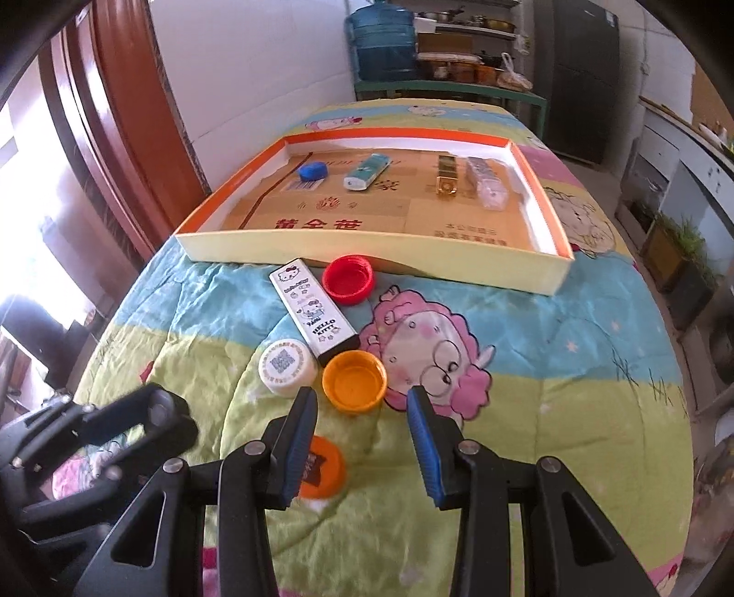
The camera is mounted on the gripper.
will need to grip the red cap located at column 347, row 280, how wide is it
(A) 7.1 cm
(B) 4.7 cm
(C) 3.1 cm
(C)
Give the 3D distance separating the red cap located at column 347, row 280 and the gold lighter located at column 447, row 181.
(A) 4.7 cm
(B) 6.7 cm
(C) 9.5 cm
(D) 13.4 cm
(D)
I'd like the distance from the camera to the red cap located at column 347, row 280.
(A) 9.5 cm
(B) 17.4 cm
(B)
